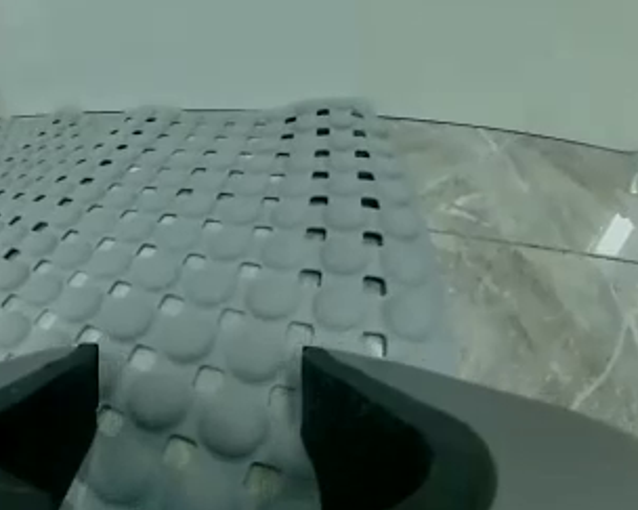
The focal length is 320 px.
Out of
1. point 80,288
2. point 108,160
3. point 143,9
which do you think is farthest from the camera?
point 143,9

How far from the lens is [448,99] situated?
254 millimetres

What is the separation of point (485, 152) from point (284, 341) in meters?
0.211

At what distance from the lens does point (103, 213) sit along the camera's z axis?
4.90 inches

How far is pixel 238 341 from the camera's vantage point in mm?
109

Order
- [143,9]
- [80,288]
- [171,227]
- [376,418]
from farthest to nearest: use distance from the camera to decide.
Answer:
1. [143,9]
2. [171,227]
3. [80,288]
4. [376,418]

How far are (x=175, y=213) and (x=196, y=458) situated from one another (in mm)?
98

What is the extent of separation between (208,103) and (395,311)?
254 mm

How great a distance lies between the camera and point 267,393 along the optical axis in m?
0.103

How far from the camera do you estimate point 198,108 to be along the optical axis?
27.3 centimetres

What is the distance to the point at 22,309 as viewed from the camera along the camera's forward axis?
93mm

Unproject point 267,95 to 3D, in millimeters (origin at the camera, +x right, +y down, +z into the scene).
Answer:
(-39, -142, 262)

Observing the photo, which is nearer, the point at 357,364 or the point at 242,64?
the point at 357,364

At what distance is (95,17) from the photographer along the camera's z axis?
200mm

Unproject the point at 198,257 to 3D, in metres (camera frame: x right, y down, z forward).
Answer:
(-0.047, 0.002, 0.121)

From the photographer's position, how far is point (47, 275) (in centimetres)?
10.2

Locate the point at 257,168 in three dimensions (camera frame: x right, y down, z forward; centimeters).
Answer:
(-3.0, -4.3, 15.6)

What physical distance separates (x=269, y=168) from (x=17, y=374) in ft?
0.447

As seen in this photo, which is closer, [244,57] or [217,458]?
[217,458]

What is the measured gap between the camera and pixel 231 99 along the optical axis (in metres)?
0.266

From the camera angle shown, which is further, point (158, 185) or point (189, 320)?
point (158, 185)

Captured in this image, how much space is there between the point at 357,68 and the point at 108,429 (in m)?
0.280
